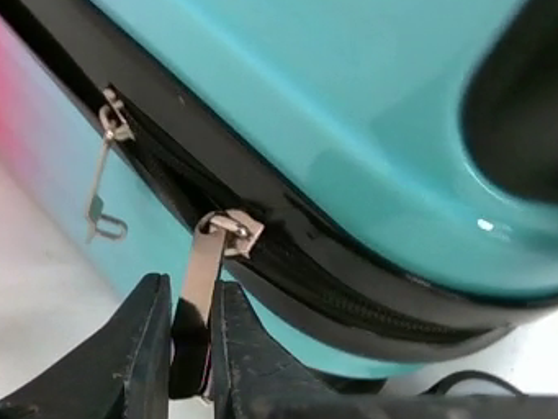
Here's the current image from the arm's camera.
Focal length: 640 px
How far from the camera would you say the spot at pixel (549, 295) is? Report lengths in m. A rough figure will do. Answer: 0.16 m
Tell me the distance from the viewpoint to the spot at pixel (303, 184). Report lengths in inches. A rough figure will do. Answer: 6 in
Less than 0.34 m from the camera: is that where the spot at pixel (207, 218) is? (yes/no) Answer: yes
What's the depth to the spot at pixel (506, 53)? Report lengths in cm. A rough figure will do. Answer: 11 cm
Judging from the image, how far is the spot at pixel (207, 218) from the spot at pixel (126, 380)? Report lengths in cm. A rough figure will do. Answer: 8 cm
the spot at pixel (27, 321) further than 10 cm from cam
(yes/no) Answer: yes
